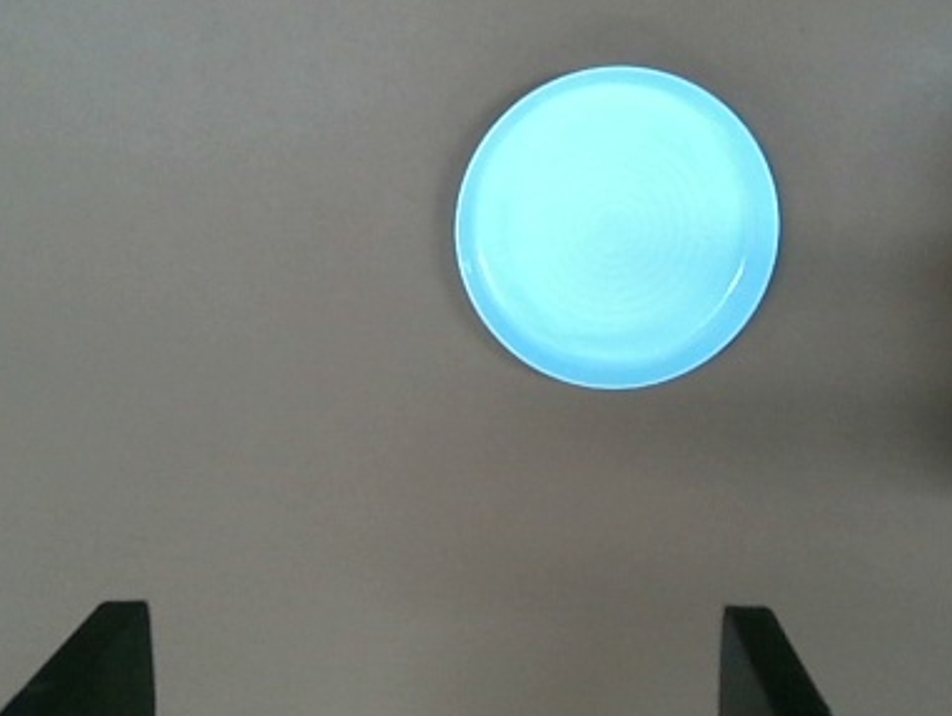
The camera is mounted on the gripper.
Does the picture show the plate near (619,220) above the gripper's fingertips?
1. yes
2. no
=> 1.
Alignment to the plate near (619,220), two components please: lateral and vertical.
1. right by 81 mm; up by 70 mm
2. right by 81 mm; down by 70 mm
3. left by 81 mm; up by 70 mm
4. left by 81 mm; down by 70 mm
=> 1.
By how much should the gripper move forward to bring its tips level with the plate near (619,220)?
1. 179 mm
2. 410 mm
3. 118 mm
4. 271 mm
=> 2.
